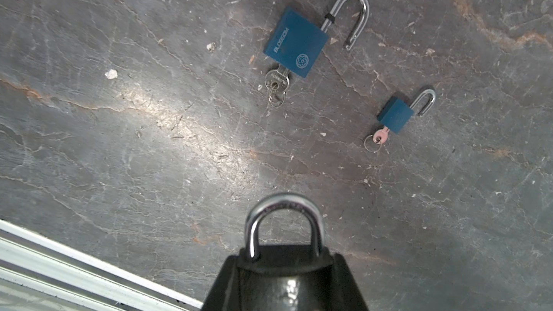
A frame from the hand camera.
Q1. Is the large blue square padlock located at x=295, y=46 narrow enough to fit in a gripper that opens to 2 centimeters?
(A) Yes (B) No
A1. B

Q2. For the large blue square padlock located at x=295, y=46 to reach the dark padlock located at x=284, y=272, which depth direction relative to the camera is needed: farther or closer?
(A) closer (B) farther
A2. A

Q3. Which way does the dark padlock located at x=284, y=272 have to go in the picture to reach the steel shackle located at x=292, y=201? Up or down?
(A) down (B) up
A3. B

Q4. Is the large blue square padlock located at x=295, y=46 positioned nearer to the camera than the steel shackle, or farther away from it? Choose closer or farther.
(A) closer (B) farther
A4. B

